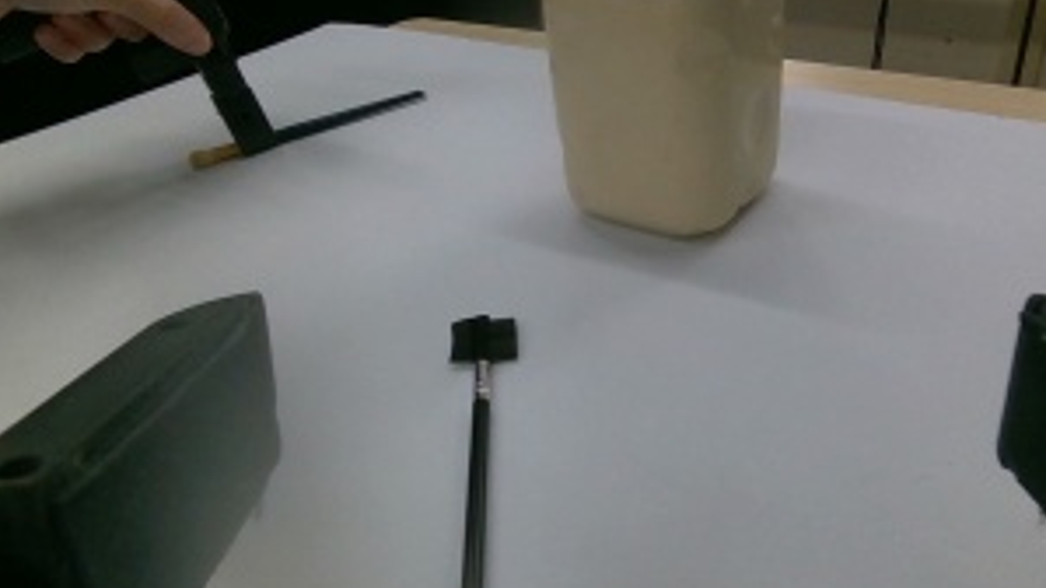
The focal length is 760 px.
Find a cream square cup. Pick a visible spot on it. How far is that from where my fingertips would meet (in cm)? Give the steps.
Where the fingertips would meet: at (628, 310), depth ≈ 11.2 cm
Cream square cup: at (666, 5), depth ≈ 27.7 cm
Forward = object depth − fingertip depth = 27.7 − 11.2 = 16.5 cm
Right of the fingertips ≈ 2.7 cm
Down from the fingertips ≈ -10.2 cm
Straight-line distance = √(forward² + right² + down²) = √(16.5² + 2.7² + (-10.2)²) = 19.6 cm
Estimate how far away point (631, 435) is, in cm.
24.3
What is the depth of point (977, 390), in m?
0.243
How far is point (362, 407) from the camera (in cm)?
26.8
